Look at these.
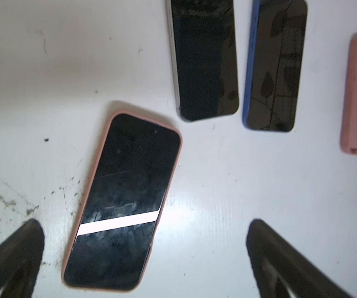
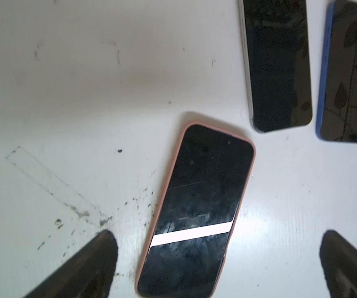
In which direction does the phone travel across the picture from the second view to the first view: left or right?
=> left
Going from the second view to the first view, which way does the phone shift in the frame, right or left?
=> left
